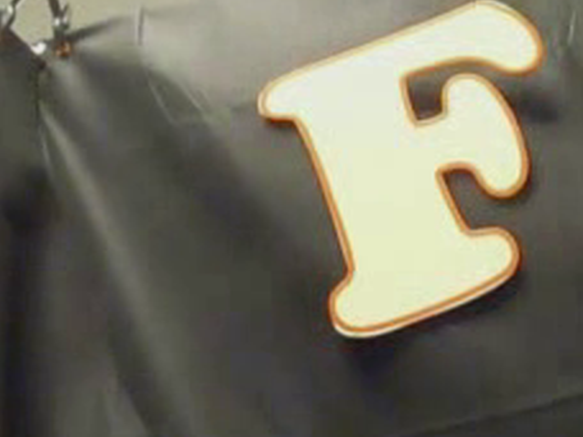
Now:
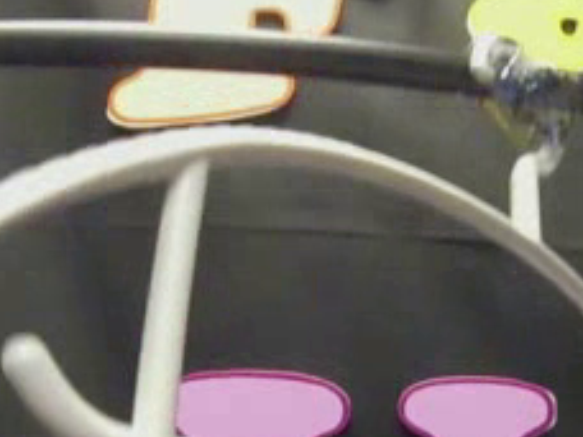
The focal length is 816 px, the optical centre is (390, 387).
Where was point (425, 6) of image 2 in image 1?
out of view
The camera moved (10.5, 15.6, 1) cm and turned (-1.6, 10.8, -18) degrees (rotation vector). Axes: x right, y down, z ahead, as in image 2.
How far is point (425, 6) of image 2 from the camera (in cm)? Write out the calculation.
Same point in image 1: out of view, so can't triangulate
Depth by eye: about 70.0 cm
